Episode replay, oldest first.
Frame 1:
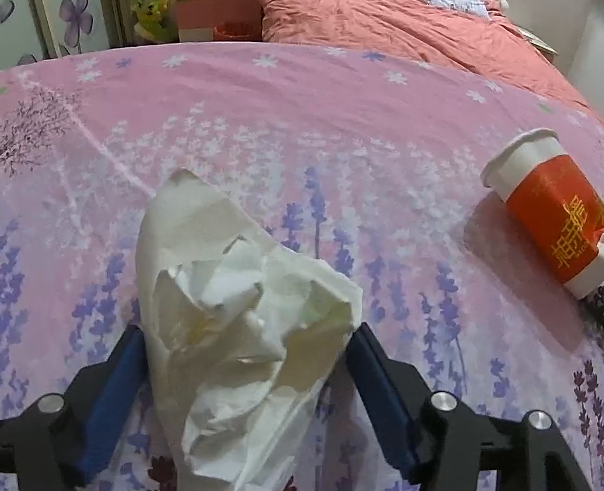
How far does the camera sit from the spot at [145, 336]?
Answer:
9.9 cm
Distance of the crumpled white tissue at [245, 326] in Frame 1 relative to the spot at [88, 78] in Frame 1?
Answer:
26.4 cm
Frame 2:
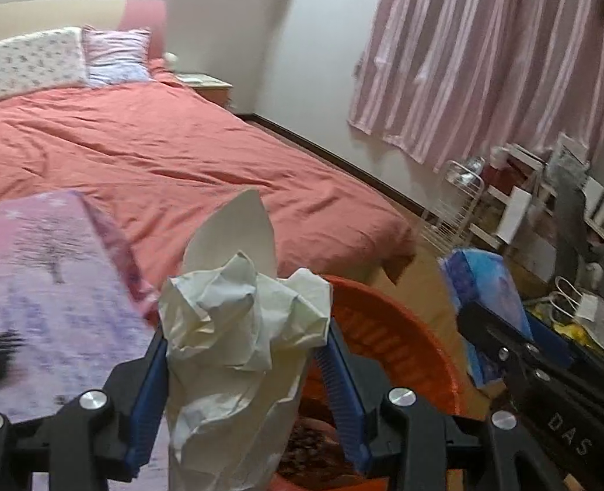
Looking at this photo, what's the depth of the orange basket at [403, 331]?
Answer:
41.1 cm
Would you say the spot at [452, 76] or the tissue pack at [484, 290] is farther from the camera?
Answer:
the spot at [452, 76]
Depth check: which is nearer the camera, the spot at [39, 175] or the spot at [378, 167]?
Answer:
the spot at [39, 175]
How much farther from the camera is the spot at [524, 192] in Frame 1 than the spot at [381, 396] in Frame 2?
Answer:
6.3 cm
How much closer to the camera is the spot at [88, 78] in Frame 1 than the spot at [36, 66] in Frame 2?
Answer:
108.4 cm
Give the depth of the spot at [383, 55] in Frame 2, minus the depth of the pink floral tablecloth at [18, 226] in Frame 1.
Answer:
205.1 cm
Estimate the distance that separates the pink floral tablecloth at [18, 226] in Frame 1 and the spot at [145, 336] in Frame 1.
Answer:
10.6 cm
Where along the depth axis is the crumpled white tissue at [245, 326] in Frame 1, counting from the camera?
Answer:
9.0 cm
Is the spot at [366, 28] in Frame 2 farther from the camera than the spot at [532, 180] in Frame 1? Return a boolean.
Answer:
true
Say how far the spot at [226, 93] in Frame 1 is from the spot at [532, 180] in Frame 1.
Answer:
19.2 cm
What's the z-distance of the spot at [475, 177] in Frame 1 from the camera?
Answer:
19.6 cm
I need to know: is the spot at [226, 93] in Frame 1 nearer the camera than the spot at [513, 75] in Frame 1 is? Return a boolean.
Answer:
true
